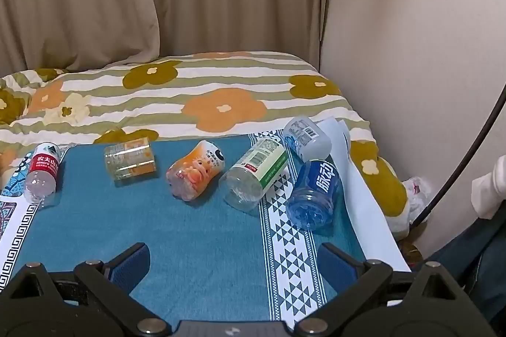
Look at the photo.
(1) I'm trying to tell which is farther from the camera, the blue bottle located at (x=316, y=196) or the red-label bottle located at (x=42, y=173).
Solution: The red-label bottle
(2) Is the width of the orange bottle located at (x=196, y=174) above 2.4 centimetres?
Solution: Yes
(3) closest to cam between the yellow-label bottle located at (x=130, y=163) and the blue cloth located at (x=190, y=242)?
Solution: The blue cloth
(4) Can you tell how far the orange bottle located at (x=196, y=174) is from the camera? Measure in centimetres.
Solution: 38.5 centimetres
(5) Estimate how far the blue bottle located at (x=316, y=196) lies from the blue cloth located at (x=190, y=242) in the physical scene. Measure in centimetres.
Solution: 17.6 centimetres
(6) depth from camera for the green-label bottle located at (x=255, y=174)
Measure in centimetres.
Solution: 37.0 centimetres
